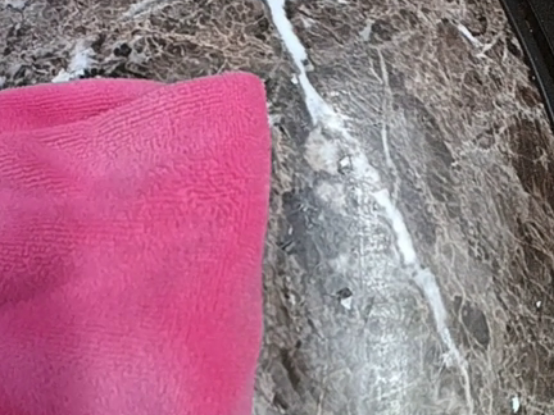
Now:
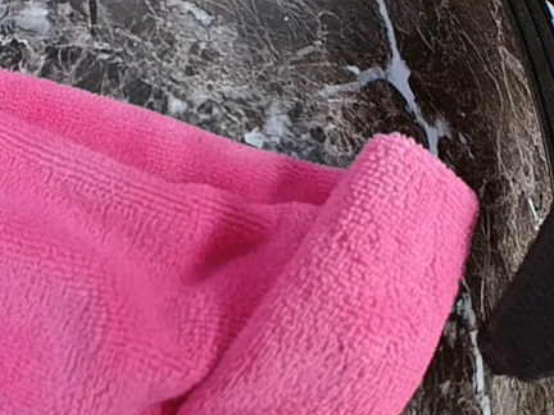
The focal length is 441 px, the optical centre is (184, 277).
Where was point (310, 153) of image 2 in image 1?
[115, 69]
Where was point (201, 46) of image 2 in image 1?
[17, 27]
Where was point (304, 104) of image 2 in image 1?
[108, 31]
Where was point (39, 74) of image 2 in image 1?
out of view
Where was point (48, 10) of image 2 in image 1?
out of view
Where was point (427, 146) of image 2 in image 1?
[268, 11]
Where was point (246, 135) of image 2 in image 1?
[53, 79]
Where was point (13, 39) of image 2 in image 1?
out of view
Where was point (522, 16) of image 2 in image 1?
out of view
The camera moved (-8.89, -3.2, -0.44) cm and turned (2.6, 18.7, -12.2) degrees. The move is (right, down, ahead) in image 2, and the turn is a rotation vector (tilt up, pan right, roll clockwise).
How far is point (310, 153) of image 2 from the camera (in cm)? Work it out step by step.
Same point in image 1: (115, 69)
Lens distortion: too large to triangulate
Depth by eye ≈ 12.8 cm
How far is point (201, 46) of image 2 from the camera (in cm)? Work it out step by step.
Same point in image 1: (17, 27)
Lens distortion: too large to triangulate
Depth by eye ≈ 12.3 cm
